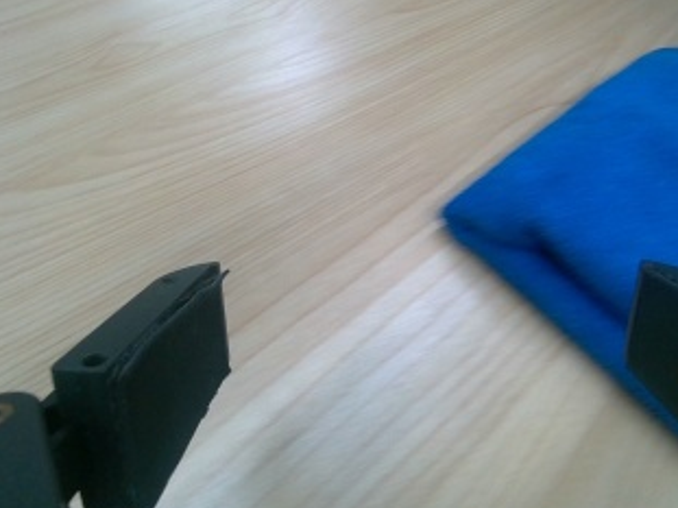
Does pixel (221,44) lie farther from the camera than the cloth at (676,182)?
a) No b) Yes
b
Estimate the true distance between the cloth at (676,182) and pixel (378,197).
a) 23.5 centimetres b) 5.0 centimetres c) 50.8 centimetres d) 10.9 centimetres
d
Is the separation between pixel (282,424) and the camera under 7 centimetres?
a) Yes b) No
b
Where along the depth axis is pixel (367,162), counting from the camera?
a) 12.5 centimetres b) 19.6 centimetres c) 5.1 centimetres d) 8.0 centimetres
b
